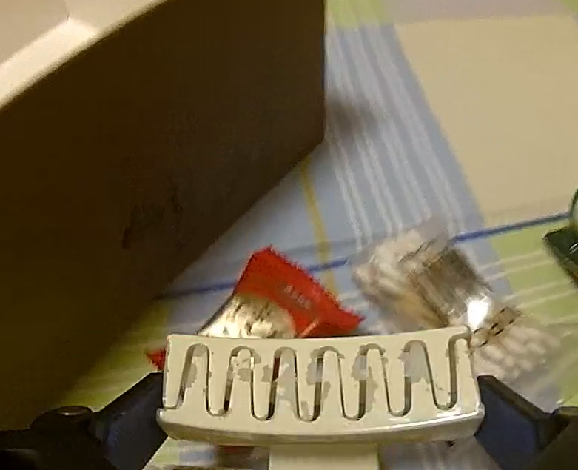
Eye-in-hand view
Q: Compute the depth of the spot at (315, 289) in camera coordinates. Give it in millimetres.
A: 208 mm
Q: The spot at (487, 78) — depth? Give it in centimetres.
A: 30.5 cm
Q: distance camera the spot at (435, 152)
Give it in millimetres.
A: 269 mm
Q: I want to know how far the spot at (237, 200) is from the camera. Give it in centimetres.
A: 24.2 cm
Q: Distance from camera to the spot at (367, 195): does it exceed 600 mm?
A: No
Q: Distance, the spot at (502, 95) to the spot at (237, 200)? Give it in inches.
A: 6.6 in
